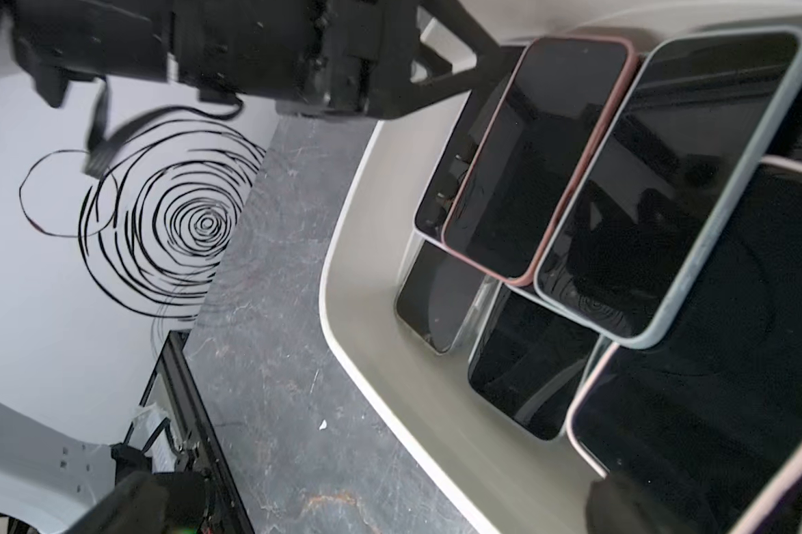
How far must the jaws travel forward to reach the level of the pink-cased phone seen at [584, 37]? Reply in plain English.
Approx. 263 mm.
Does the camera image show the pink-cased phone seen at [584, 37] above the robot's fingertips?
Yes.
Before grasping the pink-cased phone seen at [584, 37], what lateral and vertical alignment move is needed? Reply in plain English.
133 mm right and 62 mm up, then it's aligned.
